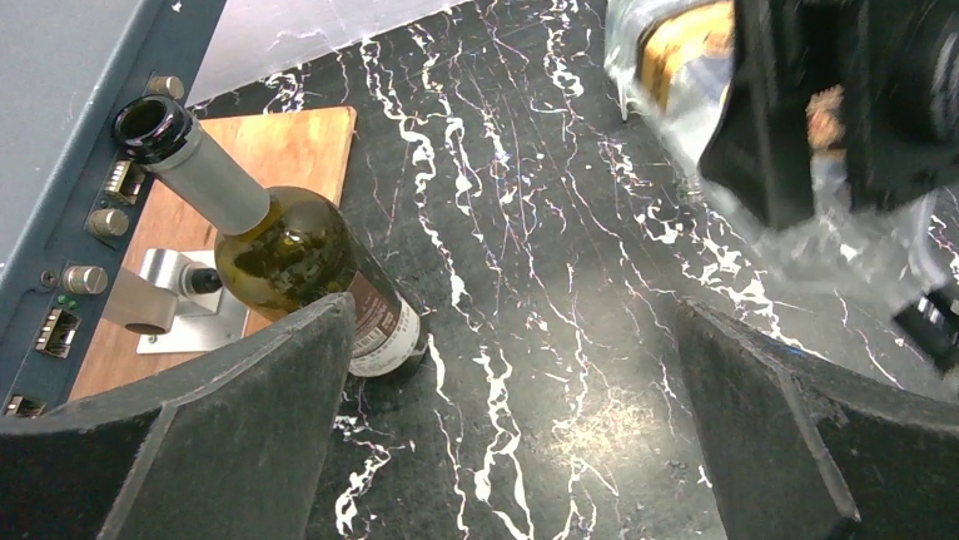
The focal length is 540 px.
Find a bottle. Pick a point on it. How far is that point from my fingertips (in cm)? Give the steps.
Where the fingertips would meet: pixel (512, 309), depth ≈ 14.9 cm
Bottle: pixel (293, 257), depth ≈ 28.3 cm
Ahead = object depth − fingertip depth = 28.3 − 14.9 = 13.4 cm
Right of the fingertips ≈ -11.7 cm
Down from the fingertips ≈ -1.1 cm
Total distance = √(ahead² + right² + down²) = √(13.4² + (-11.7)² + (-1.1)²) = 17.8 cm
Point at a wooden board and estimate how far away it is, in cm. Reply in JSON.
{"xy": [289, 145], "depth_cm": 56.6}
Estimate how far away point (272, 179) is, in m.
0.548
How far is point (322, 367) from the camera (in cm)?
12.6
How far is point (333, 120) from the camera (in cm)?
57.4
